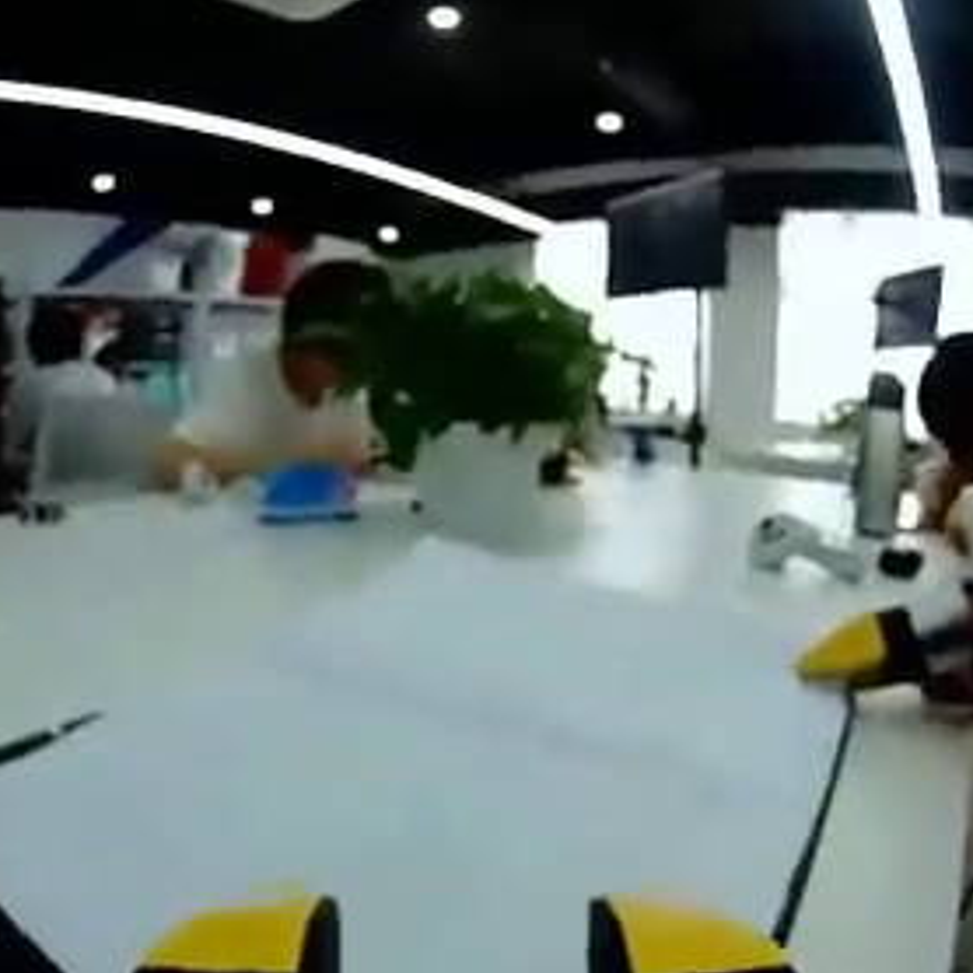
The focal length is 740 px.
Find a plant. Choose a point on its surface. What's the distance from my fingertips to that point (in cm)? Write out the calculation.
Where the fingertips would meet: at (436, 878), depth ≈ 12.4 cm
Plant: at (491, 351), depth ≈ 74.2 cm
Forward = object depth − fingertip depth = 74.2 − 12.4 = 61.8 cm
Right of the fingertips ≈ 4.5 cm
Down from the fingertips ≈ -30.0 cm
Straight-line distance = √(forward² + right² + down²) = √(61.8² + 4.5² + (-30.0)²) = 68.8 cm
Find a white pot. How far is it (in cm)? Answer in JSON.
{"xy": [474, 474], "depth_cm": 83.8}
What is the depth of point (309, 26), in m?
3.002
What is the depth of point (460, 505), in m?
0.859
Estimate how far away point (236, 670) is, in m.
0.403
